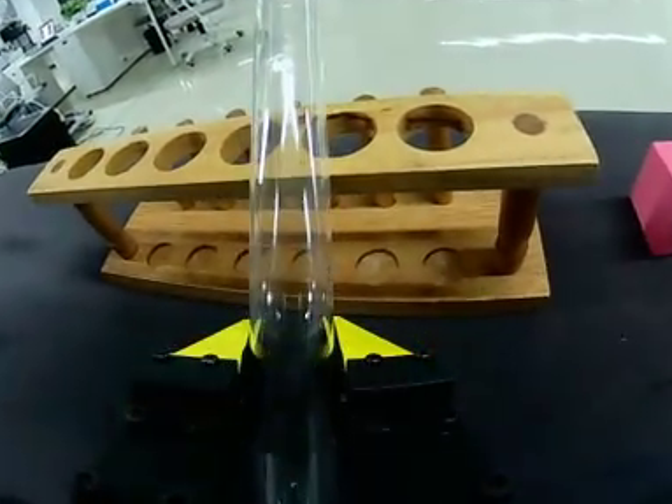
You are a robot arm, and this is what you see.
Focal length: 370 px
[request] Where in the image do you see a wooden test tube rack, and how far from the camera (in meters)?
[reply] (485,151), 0.089 m
